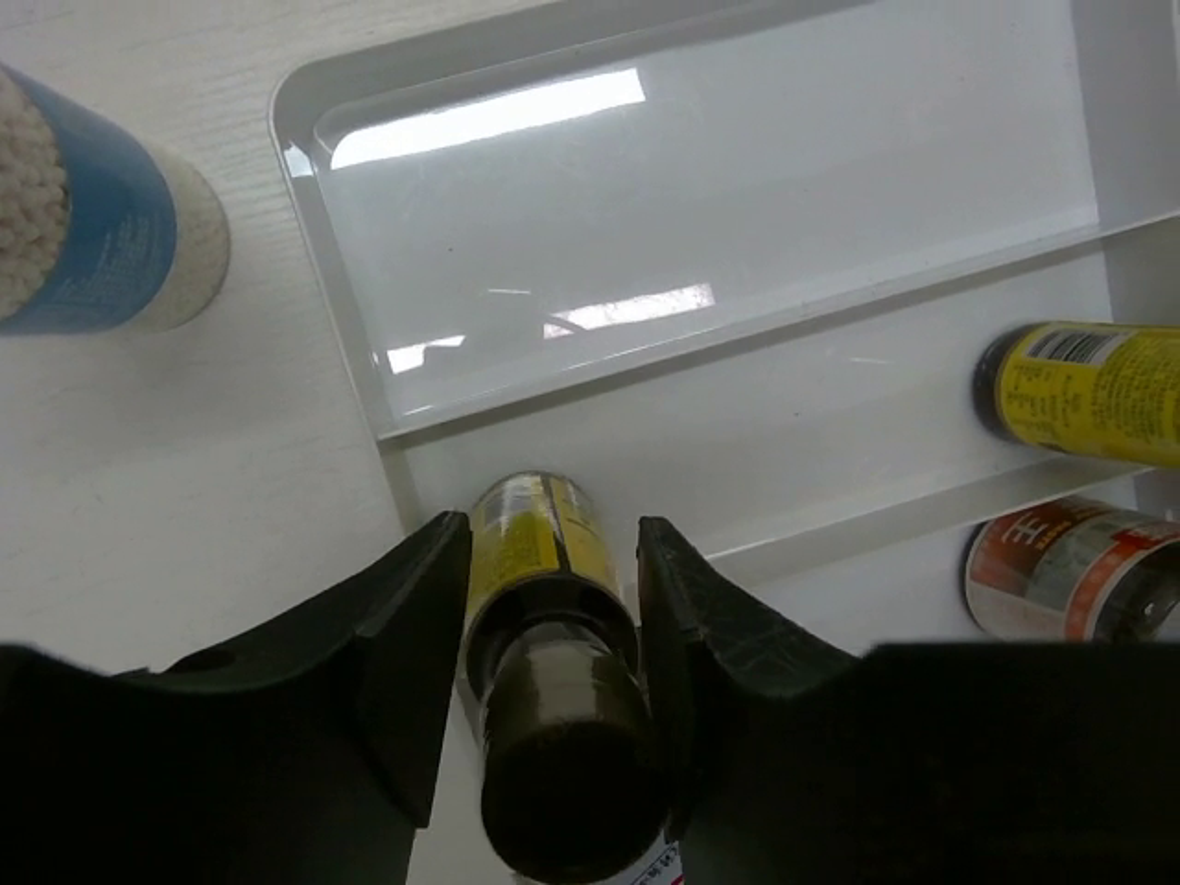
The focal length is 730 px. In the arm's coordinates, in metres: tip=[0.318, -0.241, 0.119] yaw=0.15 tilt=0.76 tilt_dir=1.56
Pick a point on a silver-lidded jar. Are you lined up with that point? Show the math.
Silver-lidded jar: pixel (1070, 570)
Going straight down, the gripper lands at: (524, 473)
Gap right in the picture ≈ 0.167 m
Gap up in the picture ≈ -0.029 m
Picture right, in the arm's axes = (cos(yaw), sin(yaw)) = (cos(0.15), sin(0.15)) = (0.989, 0.149)
Picture up, in the arm's axes = (-sin(yaw), cos(yaw)) = (-0.149, 0.989)
Move = gap right · picture right + gap up · picture up = 0.167 · (0.989, 0.149) + (-0.029) · (-0.149, 0.989) = (0.169, -0.004) m
Target = tip + move = (0.318, -0.241) + (0.169, -0.004) = (0.487, -0.245) m
Distance to move = √(0.169² + (-0.004)²) = 0.169 m
Lined up (within 0.02 m)? 0.169 ≥ 0.02, so no
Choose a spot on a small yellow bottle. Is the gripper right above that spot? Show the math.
Small yellow bottle: pixel (559, 731)
Going straight down, the gripper lands at: (524, 473)
Gap right in the picture ≈ -0.006 m, ignoring height (the point only appears right of the landing spot because of the viewpoint)
Gap up in the picture ≈ -0.010 m
Picture right, in the arm's axes = (cos(yaw), sin(yaw)) = (cos(0.15), sin(0.15)) = (0.989, 0.149)
Picture up, in the arm's axes = (-sin(yaw), cos(yaw)) = (-0.149, 0.989)
Move = gap right · picture right + gap up · picture up = -0.006 · (0.989, 0.149) + (-0.010) · (-0.149, 0.989) = (-0.004, -0.011) m
Target = tip + move = (0.318, -0.241) + (-0.004, -0.011) = (0.314, -0.252) m
Distance to move = √((-0.004)² + (-0.011)²) = 0.012 m
Lined up (within 0.02 m)? 0.012 < 0.02, so yes
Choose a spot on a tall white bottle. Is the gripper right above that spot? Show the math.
Tall white bottle: pixel (83, 224)
Going straight down, the gripper lands at: (524, 473)
Gap right in the picture ≈ -0.095 m
Gap up in the picture ≈ 0.064 m
Picture right, in the arm's axes = (cos(yaw), sin(yaw)) = (cos(0.15), sin(0.15)) = (0.989, 0.149)
Picture up, in the arm's axes = (-sin(yaw), cos(yaw)) = (-0.149, 0.989)
Move = gap right · picture right + gap up · picture up = -0.095 · (0.989, 0.149) + 0.064 · (-0.149, 0.989) = (-0.103, 0.049) m
Target = tip + move = (0.318, -0.241) + (-0.103, 0.049) = (0.215, -0.192) m
Distance to move = √((-0.103)² + 0.049²) = 0.114 m
Lined up (within 0.02 m)? 0.114 ≥ 0.02, so no
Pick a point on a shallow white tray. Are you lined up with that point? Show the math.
Shallow white tray: pixel (340, 275)
Going straight down, the gripper lands at: (524, 473)
Gap right in the picture ≈ -0.056 m
Gap up in the picture ≈ 0.061 m
Picture right, in the arm's axes = (cos(yaw), sin(yaw)) = (cos(0.15), sin(0.15)) = (0.989, 0.149)
Picture up, in the arm's axes = (-sin(yaw), cos(yaw)) = (-0.149, 0.989)
Move = gap right · picture right + gap up · picture up = -0.056 · (0.989, 0.149) + 0.061 · (-0.149, 0.989) = (-0.064, 0.052) m
Target = tip + move = (0.318, -0.241) + (-0.064, 0.052) = (0.254, -0.189) m
Distance to move = √((-0.064)² + 0.052²) = 0.082 m
Lined up (within 0.02 m)? 0.082 ≥ 0.02, so no
